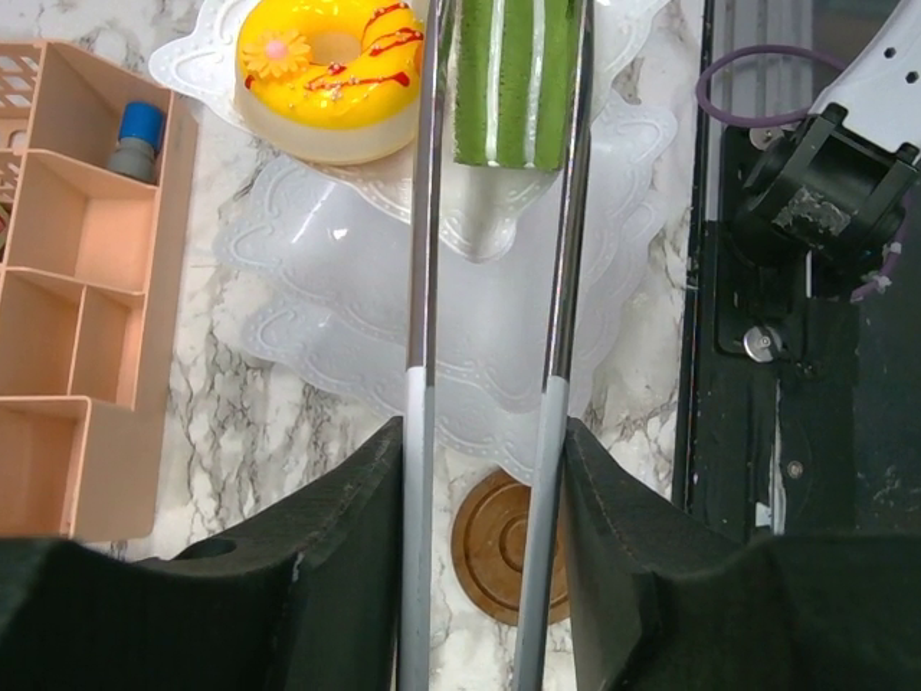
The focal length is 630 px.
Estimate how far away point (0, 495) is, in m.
0.372
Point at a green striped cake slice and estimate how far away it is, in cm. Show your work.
Pixel: (517, 56)
Edges: (457, 78), (571, 86)
Apparent size = √((571 - 457)² + (86 - 78)²) = 114 px
Real size ≈ 2.7 cm
Depth = focal length × real size / apparent size = 630 × 2.7 / 114 = 14.9 cm
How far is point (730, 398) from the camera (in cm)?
47.2
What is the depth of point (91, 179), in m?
0.429
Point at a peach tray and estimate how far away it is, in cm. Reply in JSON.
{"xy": [13, 107], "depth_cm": 47.3}
